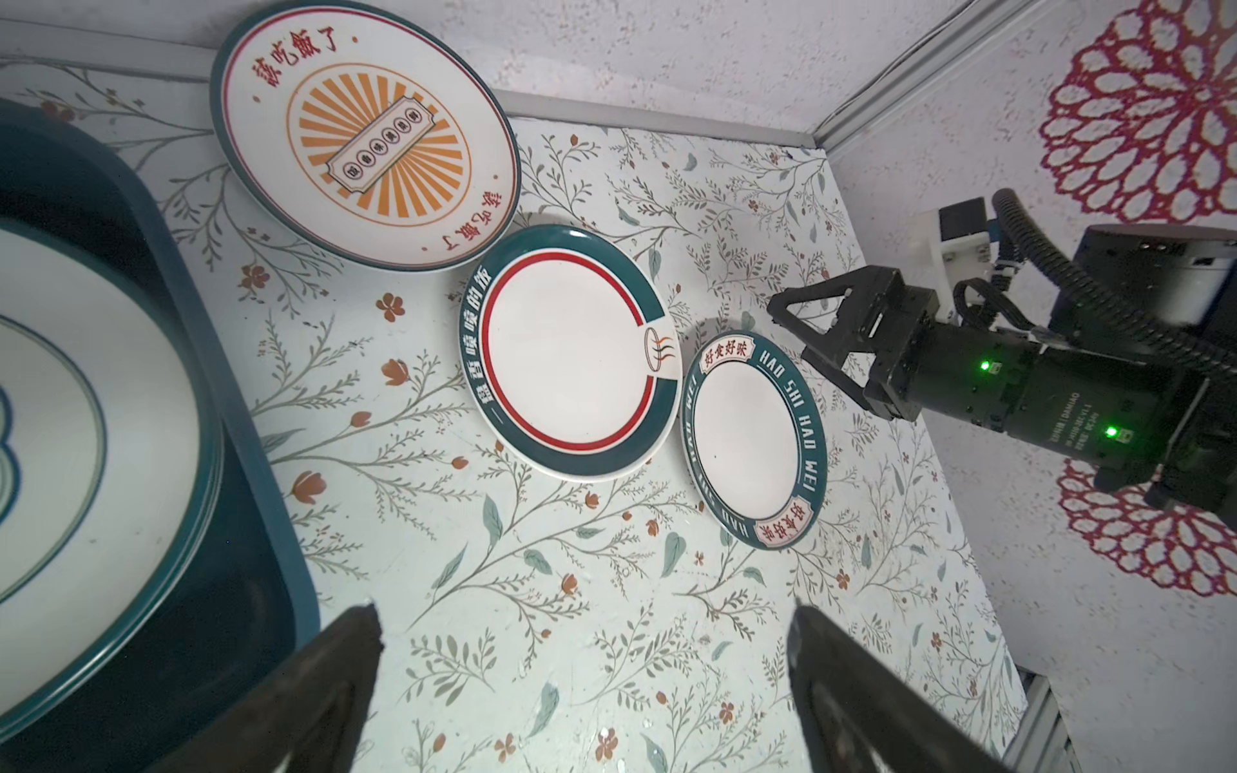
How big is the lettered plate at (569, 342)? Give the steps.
Real span ≈ 17.8 cm
Edge pixels: (504, 238), (634, 468)
Apparent span = √((634 − 504)² + (468 − 238)²) = 264 px
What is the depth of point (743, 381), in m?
0.40
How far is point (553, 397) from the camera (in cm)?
30.6
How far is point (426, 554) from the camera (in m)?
0.25
